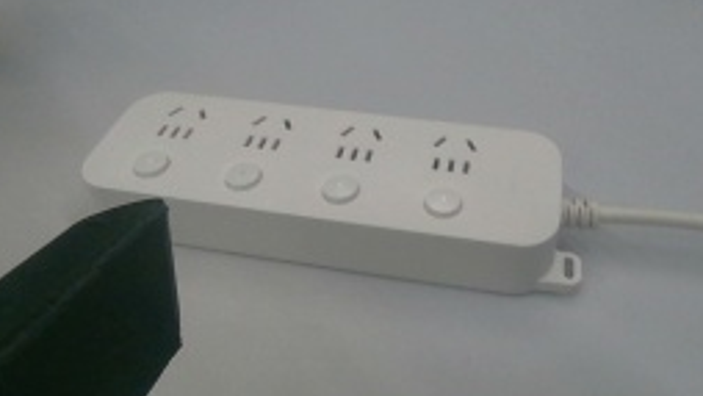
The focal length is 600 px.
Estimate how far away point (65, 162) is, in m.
0.310
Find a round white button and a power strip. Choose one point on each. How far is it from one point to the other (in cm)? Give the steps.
Round white button: pixel (441, 203), depth ≈ 23.8 cm
Power strip: pixel (380, 195), depth ≈ 24.4 cm
Gap across the image ≈ 2.4 cm
Depth gap = 24.4 − 23.8 = 0.6 cm
Distance = √(gap across the image² + depth gap²) = √(2.4² + 0.6²) = 2.5 cm
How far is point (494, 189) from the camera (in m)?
0.245
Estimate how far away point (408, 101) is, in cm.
34.2
